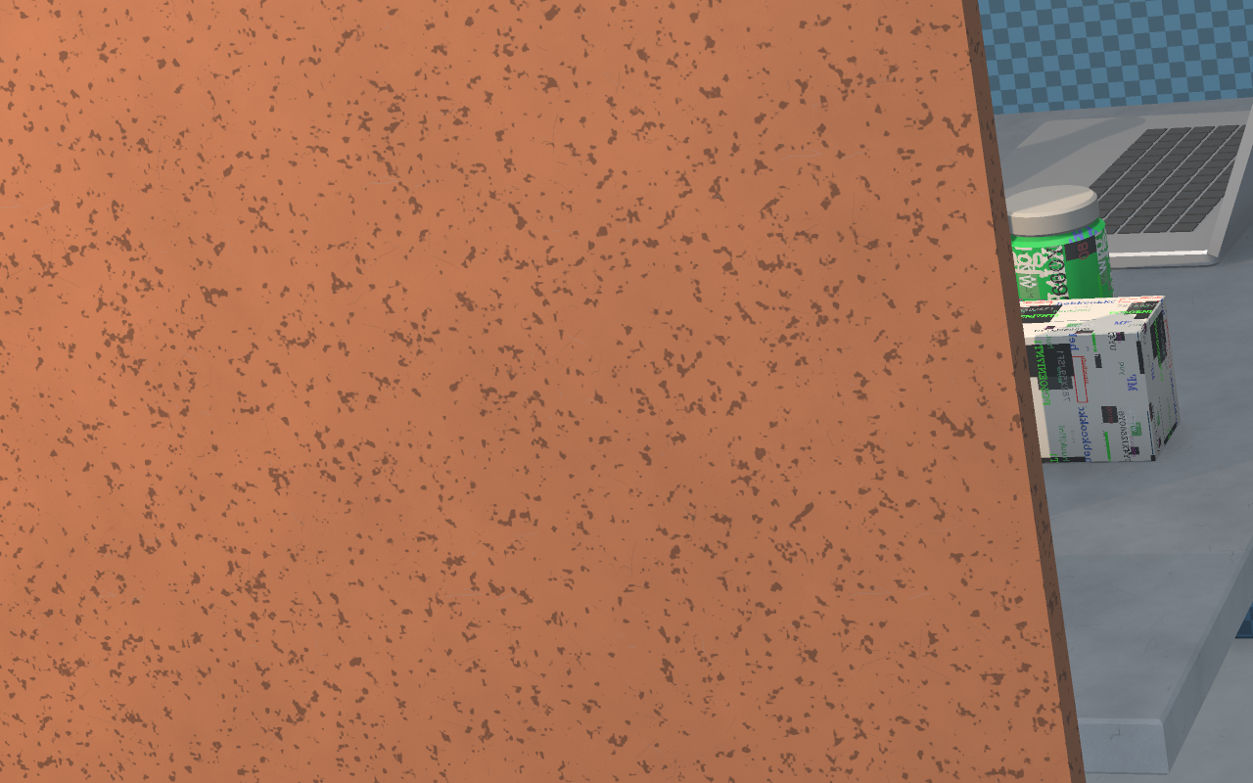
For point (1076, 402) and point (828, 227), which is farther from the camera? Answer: point (1076, 402)
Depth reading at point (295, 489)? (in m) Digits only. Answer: 1.40
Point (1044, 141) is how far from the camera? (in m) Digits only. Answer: 2.46
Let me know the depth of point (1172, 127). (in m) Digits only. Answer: 2.44
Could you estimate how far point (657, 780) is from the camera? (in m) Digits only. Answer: 1.39
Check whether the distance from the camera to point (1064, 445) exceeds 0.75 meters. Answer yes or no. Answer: Yes
